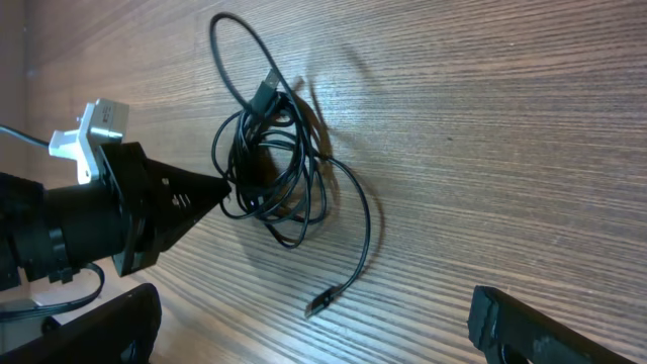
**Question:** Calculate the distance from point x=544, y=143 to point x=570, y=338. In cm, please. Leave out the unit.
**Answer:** 15.7

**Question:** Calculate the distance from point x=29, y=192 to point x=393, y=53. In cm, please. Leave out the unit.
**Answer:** 26.0

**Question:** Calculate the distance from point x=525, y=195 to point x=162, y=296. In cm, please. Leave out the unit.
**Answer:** 42.8

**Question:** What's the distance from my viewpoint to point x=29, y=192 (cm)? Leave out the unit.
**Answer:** 20.6

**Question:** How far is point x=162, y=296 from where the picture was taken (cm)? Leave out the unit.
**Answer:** 42.7

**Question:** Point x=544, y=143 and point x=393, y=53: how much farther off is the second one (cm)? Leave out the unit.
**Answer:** 5.0

